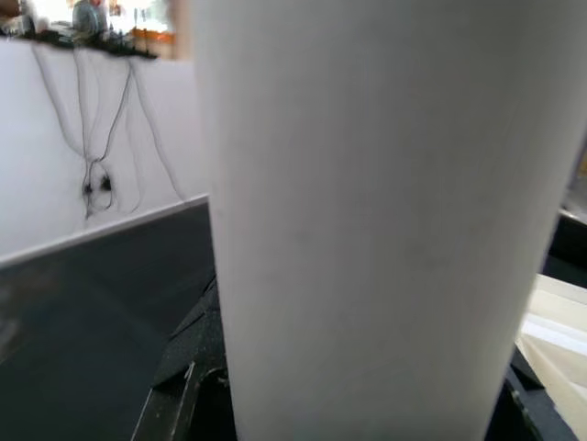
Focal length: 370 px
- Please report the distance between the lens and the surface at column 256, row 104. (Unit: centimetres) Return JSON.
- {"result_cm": 4.8}
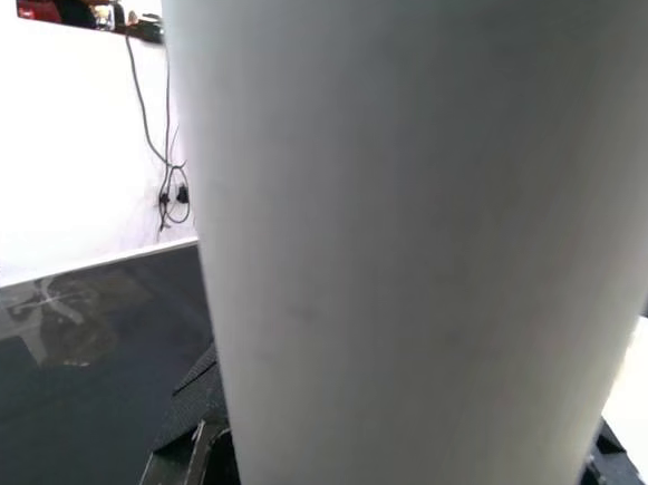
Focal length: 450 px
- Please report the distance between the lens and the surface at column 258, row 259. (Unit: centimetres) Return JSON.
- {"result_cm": 5.0}
